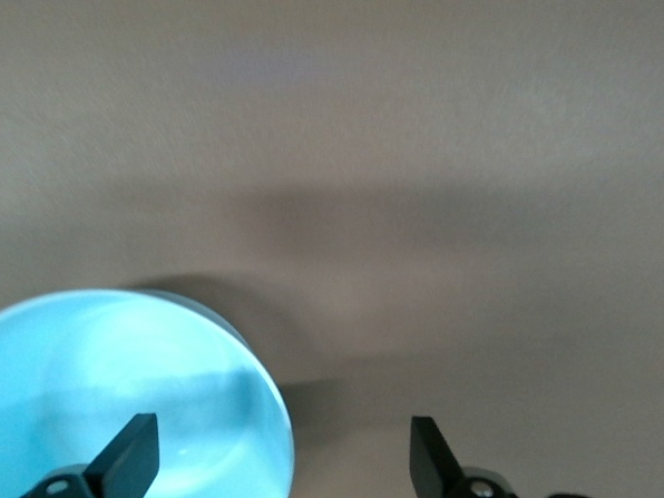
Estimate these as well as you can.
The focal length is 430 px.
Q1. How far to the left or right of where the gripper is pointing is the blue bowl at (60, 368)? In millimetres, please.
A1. left by 93 millimetres

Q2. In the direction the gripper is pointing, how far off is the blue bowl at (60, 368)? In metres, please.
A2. 0.013 metres

